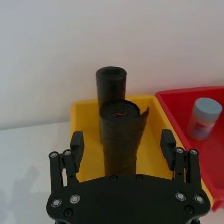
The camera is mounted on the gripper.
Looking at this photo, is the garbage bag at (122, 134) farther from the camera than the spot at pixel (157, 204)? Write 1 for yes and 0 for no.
1

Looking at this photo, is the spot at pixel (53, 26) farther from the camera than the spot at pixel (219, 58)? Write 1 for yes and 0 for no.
0

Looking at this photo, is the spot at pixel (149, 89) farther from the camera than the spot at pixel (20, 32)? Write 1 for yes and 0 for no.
1

